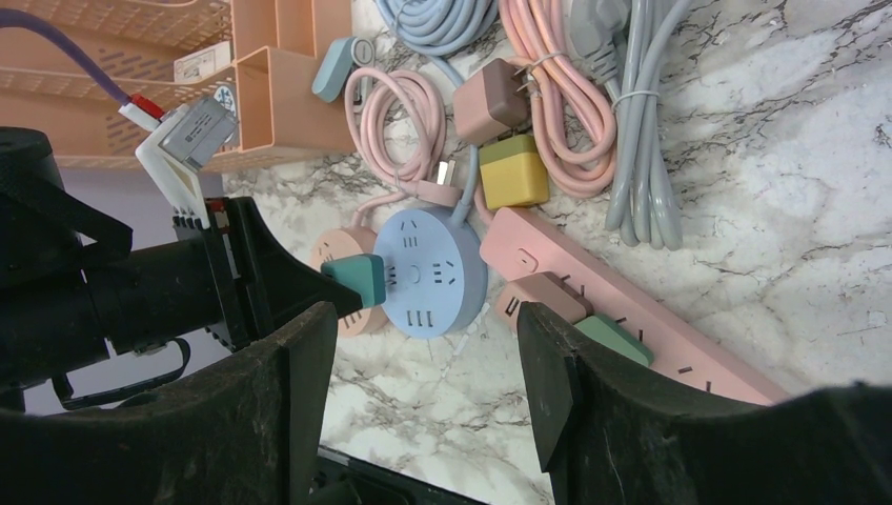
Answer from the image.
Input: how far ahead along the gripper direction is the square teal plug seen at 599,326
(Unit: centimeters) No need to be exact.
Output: Roughly 5 centimeters
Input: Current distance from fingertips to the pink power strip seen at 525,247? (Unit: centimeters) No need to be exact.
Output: Roughly 17 centimeters
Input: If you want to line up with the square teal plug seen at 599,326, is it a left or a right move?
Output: Right
